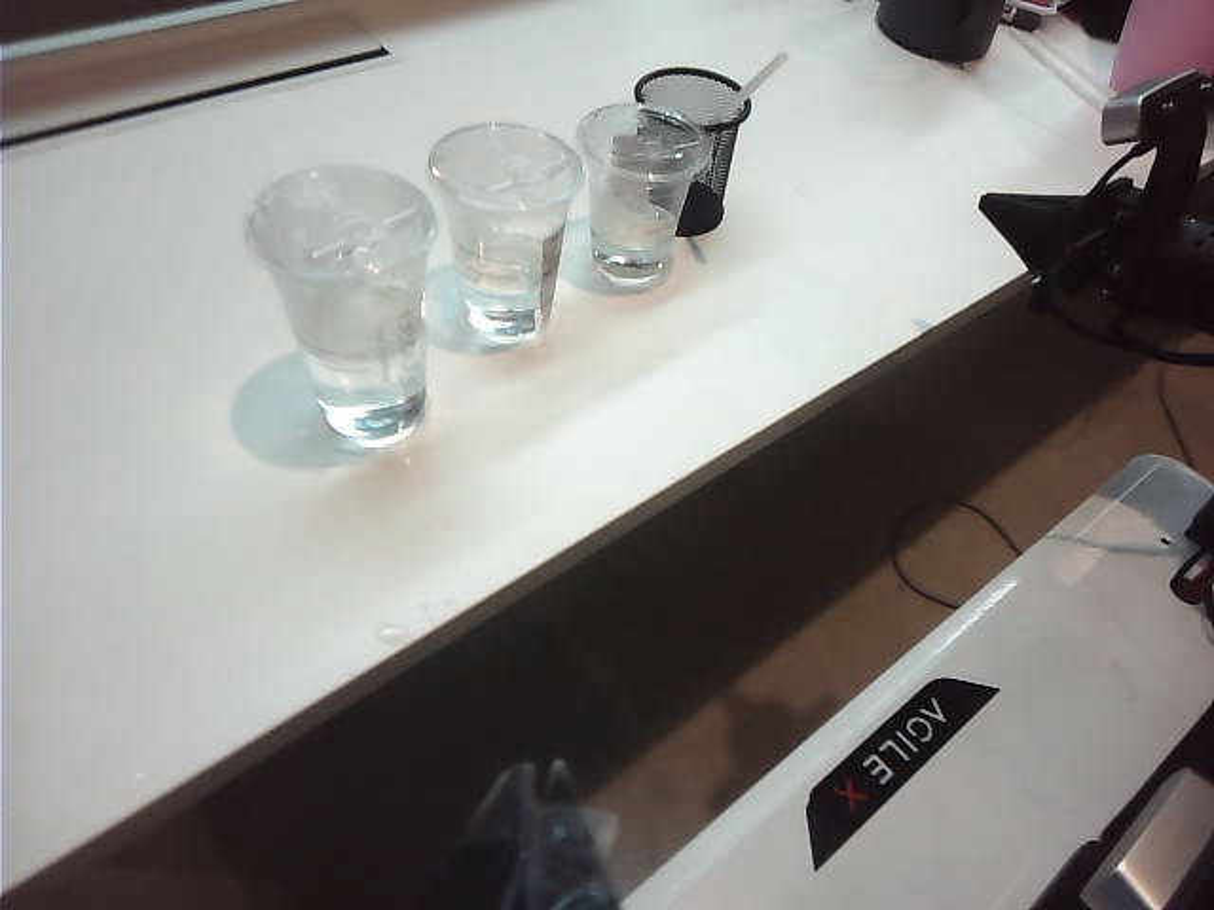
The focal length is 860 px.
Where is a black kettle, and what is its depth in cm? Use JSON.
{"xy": [941, 29], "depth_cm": 96.0}
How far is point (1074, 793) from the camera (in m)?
0.45
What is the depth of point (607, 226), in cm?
62.2
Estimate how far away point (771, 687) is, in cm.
127.5
